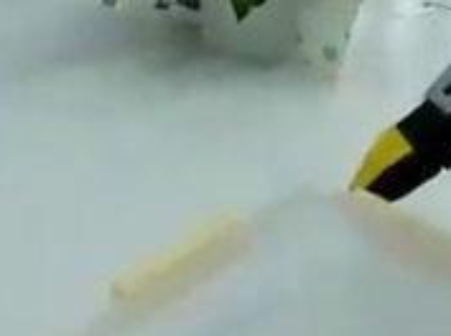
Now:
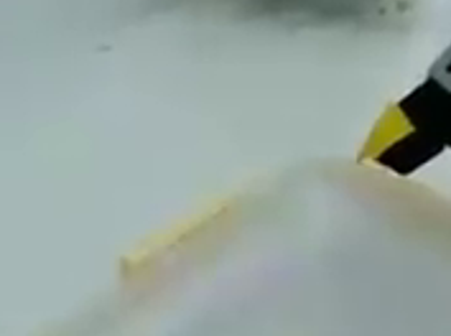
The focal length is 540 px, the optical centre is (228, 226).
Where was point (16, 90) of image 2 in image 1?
out of view
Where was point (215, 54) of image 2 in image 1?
[72, 138]
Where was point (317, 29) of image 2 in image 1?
[220, 90]
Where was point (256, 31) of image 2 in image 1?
[138, 99]
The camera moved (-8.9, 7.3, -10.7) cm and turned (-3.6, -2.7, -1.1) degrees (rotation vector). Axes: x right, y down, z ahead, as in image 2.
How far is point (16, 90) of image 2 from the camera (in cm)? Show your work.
In image 1: out of view, so can't triangulate
Depth by eye ≈ 42.5 cm
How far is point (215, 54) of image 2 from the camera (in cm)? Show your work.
In image 1: (72, 138)
Lens distortion: too large to triangulate
Depth by eye ≈ 51.7 cm
